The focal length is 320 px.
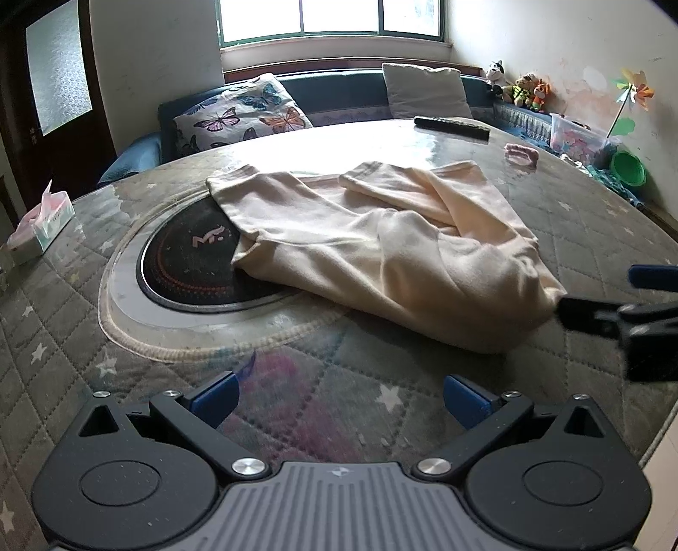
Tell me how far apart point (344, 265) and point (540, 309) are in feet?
0.435

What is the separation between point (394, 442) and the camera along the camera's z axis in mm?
145

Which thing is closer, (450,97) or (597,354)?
(597,354)

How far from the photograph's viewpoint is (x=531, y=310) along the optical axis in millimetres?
140

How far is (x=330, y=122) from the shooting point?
1819 millimetres

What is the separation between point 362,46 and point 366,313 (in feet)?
9.281

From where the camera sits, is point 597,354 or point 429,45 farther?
point 429,45

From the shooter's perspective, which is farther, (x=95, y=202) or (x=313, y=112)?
(x=313, y=112)

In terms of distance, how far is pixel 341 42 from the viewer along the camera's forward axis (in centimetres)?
214.3

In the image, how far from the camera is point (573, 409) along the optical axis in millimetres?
69

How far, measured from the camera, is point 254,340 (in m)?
0.201

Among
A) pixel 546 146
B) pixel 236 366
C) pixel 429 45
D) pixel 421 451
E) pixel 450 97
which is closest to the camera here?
pixel 421 451

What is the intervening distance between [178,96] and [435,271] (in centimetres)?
202.8

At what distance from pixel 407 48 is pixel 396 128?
252.2 centimetres

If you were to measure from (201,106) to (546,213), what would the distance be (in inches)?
65.24

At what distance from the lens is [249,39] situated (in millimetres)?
1984

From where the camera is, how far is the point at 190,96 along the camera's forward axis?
1502mm

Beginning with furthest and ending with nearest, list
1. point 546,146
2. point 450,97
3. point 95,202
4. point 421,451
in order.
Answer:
point 450,97 → point 546,146 → point 95,202 → point 421,451

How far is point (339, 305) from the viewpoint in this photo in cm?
22.2

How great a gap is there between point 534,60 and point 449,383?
2.627m

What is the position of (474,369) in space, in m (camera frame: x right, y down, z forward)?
(0.082, 0.056, 0.175)

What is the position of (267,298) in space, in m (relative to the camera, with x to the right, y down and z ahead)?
(-0.053, 0.017, 0.233)

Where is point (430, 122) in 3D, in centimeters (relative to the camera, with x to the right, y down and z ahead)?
(19.6, -33.3, 61.2)
